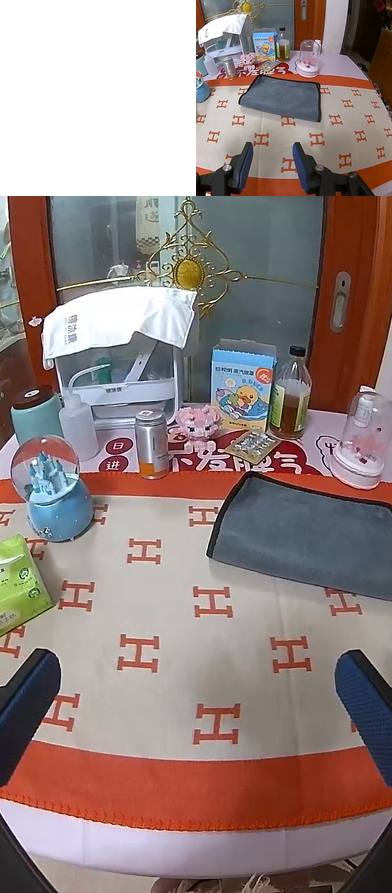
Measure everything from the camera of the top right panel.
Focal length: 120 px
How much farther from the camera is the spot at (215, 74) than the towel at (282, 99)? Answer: 129 mm
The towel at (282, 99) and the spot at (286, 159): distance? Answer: 219 mm
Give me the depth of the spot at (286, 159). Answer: 300 mm
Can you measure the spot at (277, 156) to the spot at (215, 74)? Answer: 574 mm
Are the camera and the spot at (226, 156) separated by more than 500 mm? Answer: nope
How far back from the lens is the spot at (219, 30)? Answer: 458 mm
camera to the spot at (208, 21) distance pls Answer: 530 mm
